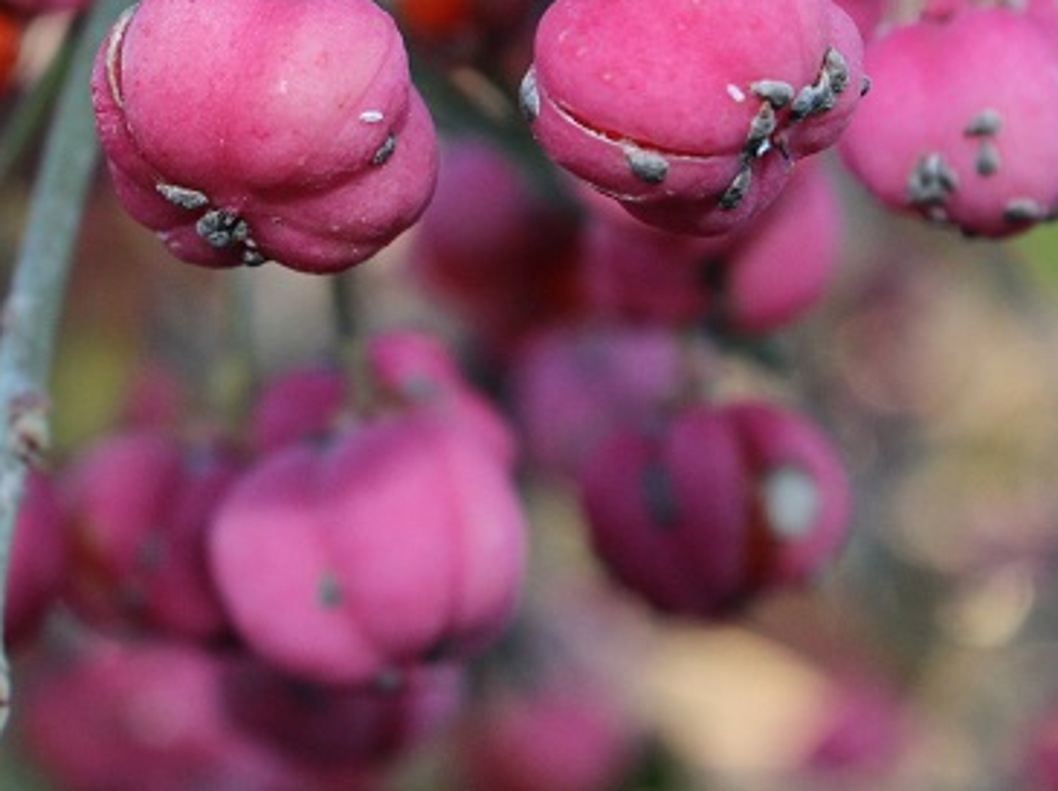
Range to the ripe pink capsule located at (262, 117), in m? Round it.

0.10 m.

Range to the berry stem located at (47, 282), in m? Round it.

0.11 m.

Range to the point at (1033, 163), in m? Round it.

0.12 m.

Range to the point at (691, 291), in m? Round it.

0.15 m.

